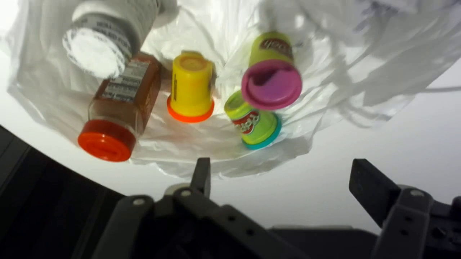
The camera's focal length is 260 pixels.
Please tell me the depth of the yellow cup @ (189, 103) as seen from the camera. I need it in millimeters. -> The camera is 263 mm from the yellow cup @ (189, 103).
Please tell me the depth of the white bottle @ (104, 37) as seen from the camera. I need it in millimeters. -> The camera is 165 mm from the white bottle @ (104, 37).
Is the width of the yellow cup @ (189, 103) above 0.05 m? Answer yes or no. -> no
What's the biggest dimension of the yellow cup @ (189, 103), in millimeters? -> It measures roughly 71 mm.
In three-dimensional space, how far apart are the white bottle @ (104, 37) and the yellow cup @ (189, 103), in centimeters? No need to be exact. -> Just about 11 cm.
